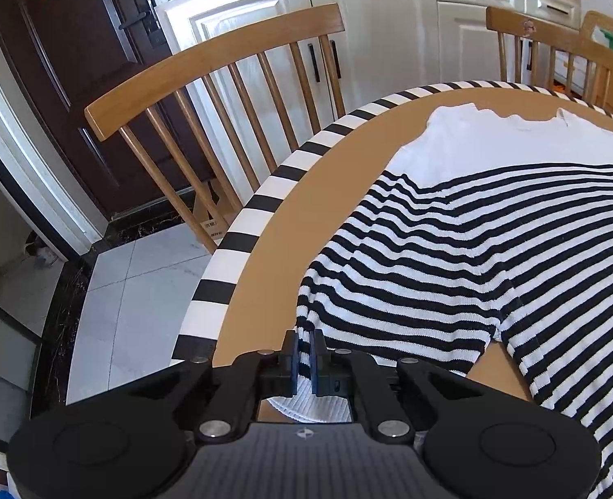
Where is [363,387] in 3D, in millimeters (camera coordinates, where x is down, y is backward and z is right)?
(37, -77, 16)

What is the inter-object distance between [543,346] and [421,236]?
0.108 metres

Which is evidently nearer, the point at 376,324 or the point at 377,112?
the point at 376,324

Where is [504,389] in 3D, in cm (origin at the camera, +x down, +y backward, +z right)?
(7.1, -12.5, 10.5)

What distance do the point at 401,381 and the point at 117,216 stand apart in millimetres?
1798

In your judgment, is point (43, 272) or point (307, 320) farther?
point (43, 272)

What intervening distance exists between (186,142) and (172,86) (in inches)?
38.00

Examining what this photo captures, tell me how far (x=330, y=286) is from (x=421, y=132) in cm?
20.2

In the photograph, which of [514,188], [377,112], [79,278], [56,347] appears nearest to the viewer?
[514,188]

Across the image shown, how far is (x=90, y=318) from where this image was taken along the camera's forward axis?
1161 mm

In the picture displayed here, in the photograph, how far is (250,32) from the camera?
408 mm

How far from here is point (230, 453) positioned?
0.049m

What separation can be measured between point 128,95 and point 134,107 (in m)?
0.023

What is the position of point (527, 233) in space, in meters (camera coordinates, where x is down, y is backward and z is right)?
(-0.014, -0.177, 0.156)

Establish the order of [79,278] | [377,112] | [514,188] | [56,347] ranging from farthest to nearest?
[79,278] → [56,347] → [377,112] → [514,188]

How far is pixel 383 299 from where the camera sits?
17.5 cm

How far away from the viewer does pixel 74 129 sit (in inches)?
43.56

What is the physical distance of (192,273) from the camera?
1223 mm

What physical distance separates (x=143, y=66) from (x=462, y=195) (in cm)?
140.0

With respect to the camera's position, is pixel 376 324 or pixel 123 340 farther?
pixel 123 340

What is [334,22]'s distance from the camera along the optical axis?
0.431 metres

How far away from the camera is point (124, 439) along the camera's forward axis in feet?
0.155

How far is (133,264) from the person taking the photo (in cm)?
133.2
